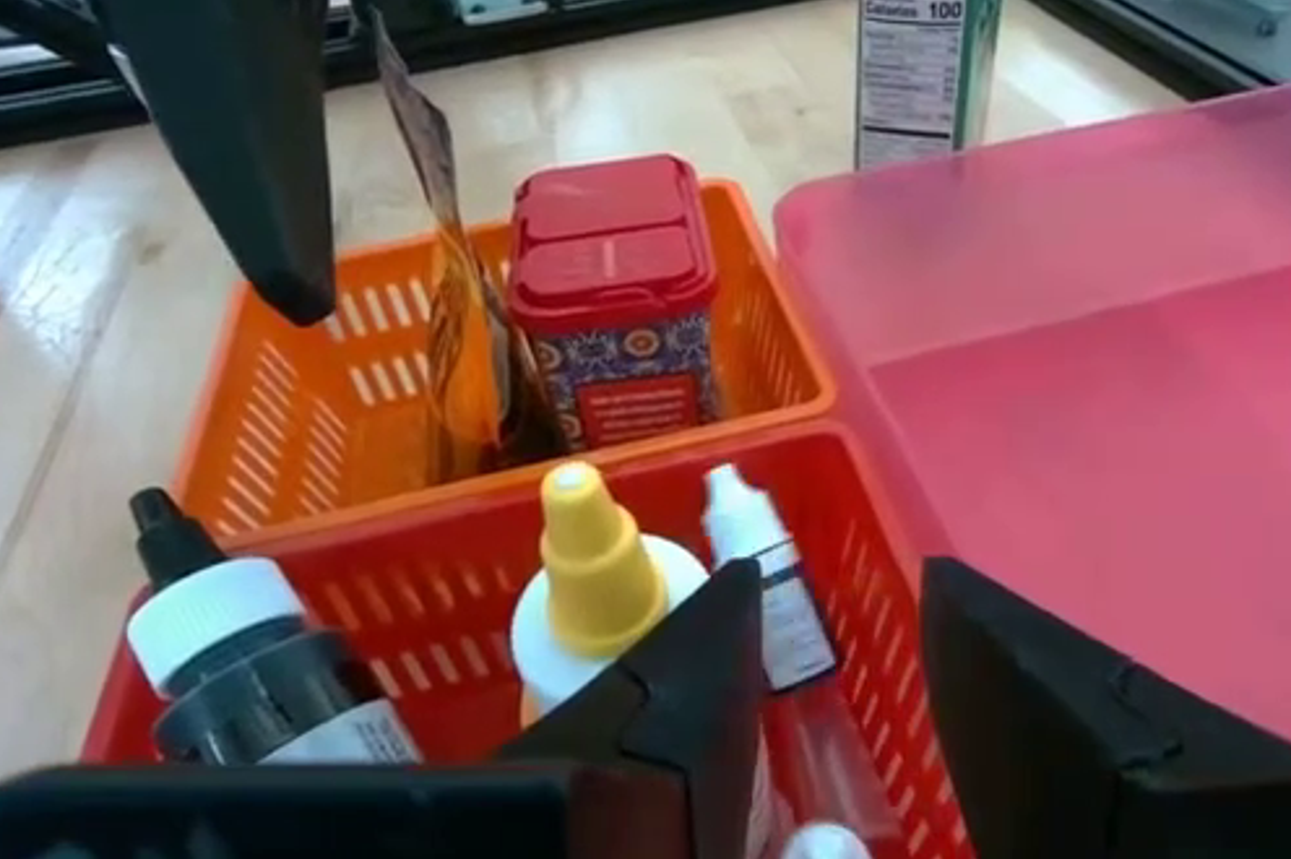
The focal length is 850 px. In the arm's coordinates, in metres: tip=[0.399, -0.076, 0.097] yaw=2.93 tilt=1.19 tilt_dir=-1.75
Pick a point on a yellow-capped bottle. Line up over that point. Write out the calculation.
Yellow-capped bottle: at (589, 586)
Going straight down, the gripper lands at: (846, 846)
Error right in the image ≈ -0.029 m
Error up in the image ≈ -0.009 m (as if seen from straight overhead; perspective puts the point's pixel above the landing spot)
Image right, in the arm's axes = (cos(yaw), sin(yaw)) = (cos(2.93), sin(2.93)) = (-0.978, 0.210)
Image up, in the arm's axes = (-sin(yaw), cos(yaw)) = (-0.210, -0.978)
Move = error right × image right + error up × image up = -0.029 × (-0.978, 0.210) + (-0.009) × (-0.210, -0.978) = (0.030, 0.003) m
Goal = tip + move = (0.399, -0.076) + (0.030, 0.003) = (0.429, -0.073) m
Distance to move = √(0.030² + 0.003²) = 0.030 m
Lined up before the move (within 0.02 m)? 0.030 ≥ 0.02, so no
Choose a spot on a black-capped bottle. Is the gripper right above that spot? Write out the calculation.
Black-capped bottle: at (227, 657)
Going straight down, the gripper lands at: (846, 846)
Error right in the image ≈ -0.105 m
Error up in the image ≈ 0.014 m
Image right, in the arm's axes = (cos(yaw), sin(yaw)) = (cos(2.93), sin(2.93)) = (-0.978, 0.210)
Image up, in the arm's axes = (-sin(yaw), cos(yaw)) = (-0.210, -0.978)
Move = error right × image right + error up × image up = -0.105 × (-0.978, 0.210) + 0.014 × (-0.210, -0.978) = (0.100, -0.036) m
Goal = tip + move = (0.399, -0.076) + (0.100, -0.036) = (0.499, -0.112) m
Distance to move = √(0.100² + (-0.036)²) = 0.106 m
Lined up (within 0.02 m)? 0.106 ≥ 0.02, so no
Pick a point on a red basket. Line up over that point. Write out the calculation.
Red basket: at (443, 628)
Going straight down, the gripper lands at: (846, 846)
Error right in the image ≈ -0.087 m
Error up in the image ≈ 0.044 m
Image right, in the arm's axes = (cos(yaw), sin(yaw)) = (cos(2.93), sin(2.93)) = (-0.978, 0.210)
Image up, in the arm's axes = (-sin(yaw), cos(yaw)) = (-0.210, -0.978)
Move = error right × image right + error up × image up = -0.087 × (-0.978, 0.210) + 0.044 × (-0.210, -0.978) = (0.076, -0.061) m
Goal = tip + move = (0.399, -0.076) + (0.076, -0.061) = (0.475, -0.137) m
Distance to move = √(0.076² + (-0.061)²) = 0.097 m
Lined up before the move (within 0.02 m)? 0.097 ≥ 0.02, so no
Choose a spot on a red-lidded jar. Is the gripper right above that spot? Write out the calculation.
Red-lidded jar: at (610, 287)
Going straight down, the gripper lands at: (846, 846)
Error right in the image ≈ -0.044 m
Error up in the image ≈ 0.091 m
Image right, in the arm's axes = (cos(yaw), sin(yaw)) = (cos(2.93), sin(2.93)) = (-0.978, 0.210)
Image up, in the arm's axes = (-sin(yaw), cos(yaw)) = (-0.210, -0.978)
Move = error right × image right + error up × image up = -0.044 × (-0.978, 0.210) + 0.091 × (-0.210, -0.978) = (0.024, -0.098) m
Goal = tip + move = (0.399, -0.076) + (0.024, -0.098) = (0.423, -0.174) m
Distance to move = √(0.024² + (-0.098)²) = 0.101 m
Lined up (within 0.02 m)? 0.101 ≥ 0.02, so no
